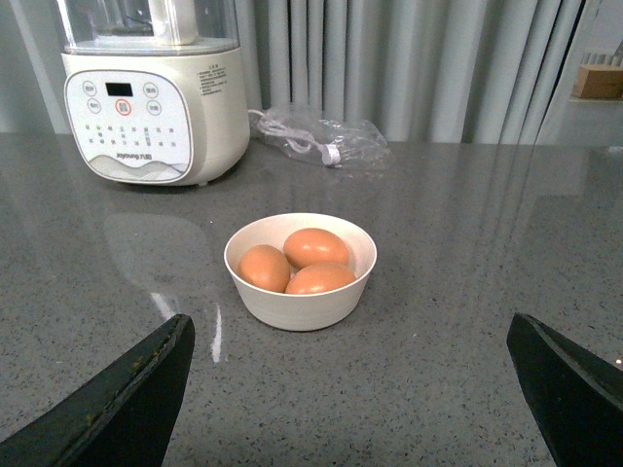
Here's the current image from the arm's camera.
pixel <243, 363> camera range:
27 centimeters.
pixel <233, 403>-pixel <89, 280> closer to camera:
Pixel <233, 403>.
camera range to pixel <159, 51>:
42 centimeters.
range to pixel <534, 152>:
66 centimeters.
